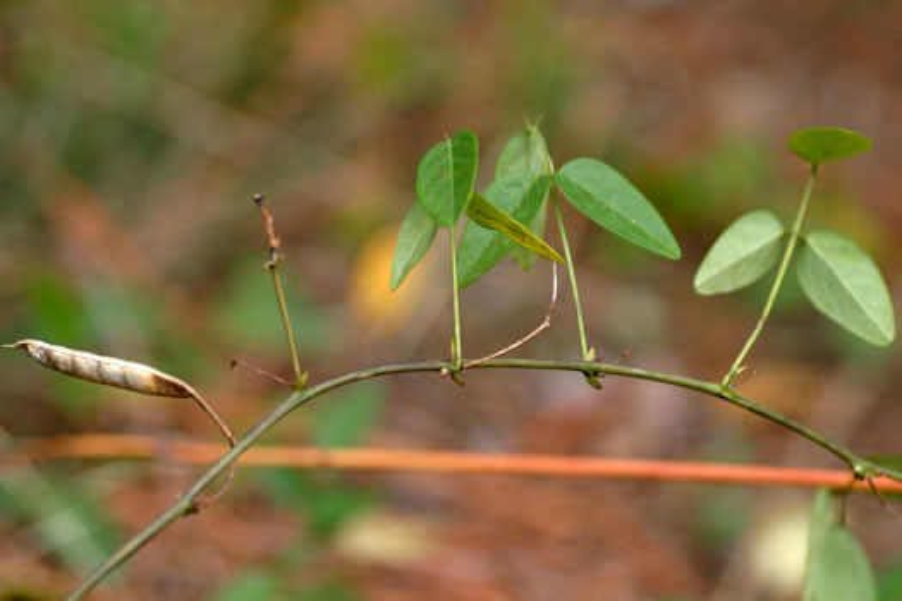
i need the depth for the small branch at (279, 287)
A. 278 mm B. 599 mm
A
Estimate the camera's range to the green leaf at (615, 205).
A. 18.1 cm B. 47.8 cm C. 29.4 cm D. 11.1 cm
C
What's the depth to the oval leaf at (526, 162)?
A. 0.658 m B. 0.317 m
B
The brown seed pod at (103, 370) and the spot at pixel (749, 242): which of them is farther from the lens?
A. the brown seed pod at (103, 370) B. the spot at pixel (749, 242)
B
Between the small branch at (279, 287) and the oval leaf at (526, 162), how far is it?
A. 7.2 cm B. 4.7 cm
A
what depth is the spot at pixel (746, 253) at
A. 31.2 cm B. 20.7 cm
A
